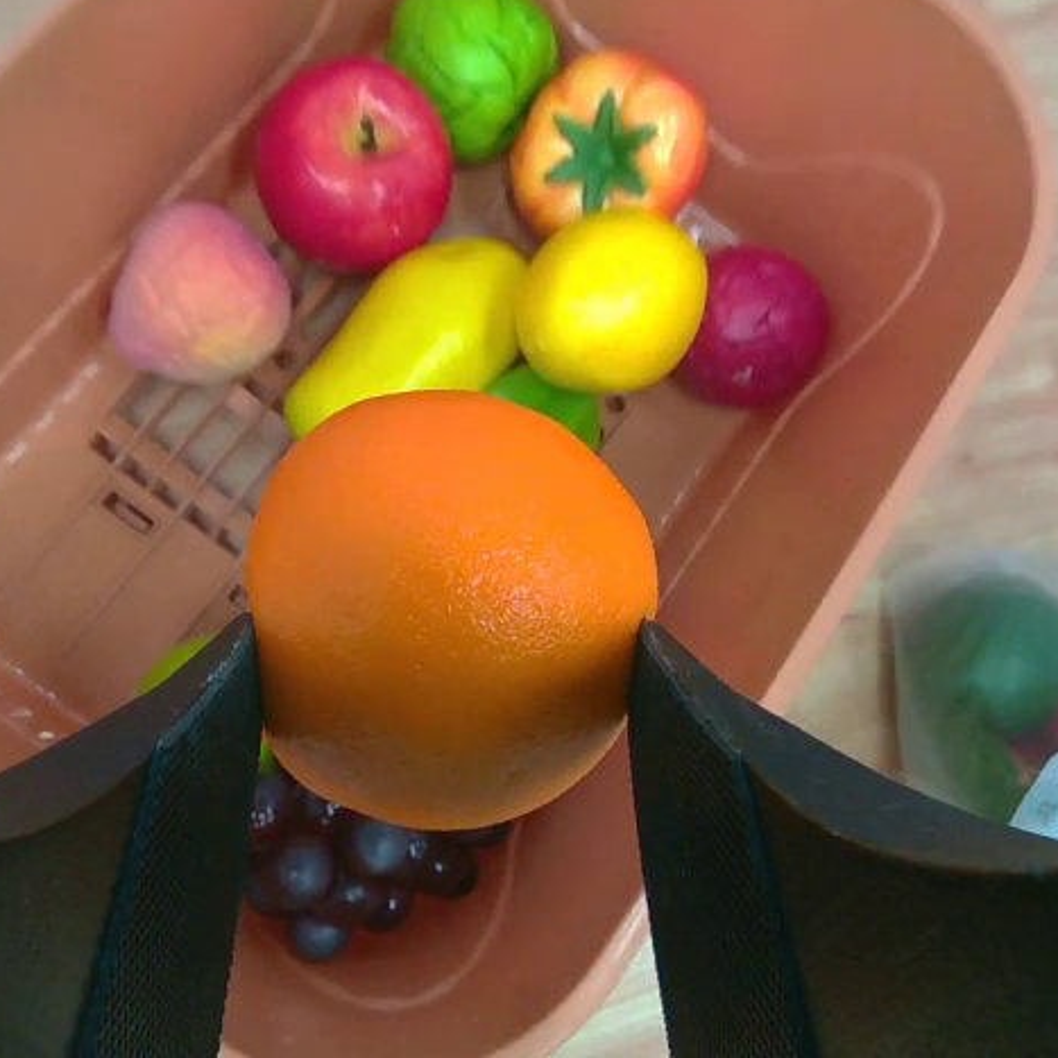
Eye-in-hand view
Query: Could you tell me the width of the lemon at (612, 302)?
Result: about 2.7 inches
Query: Please identify which of the tomato at (608, 148) and the orange basket at (986, 266) is nearest the camera.
Result: the orange basket
Query: What's the range from the camera to the lemon at (612, 302)?
Result: about 12.1 inches
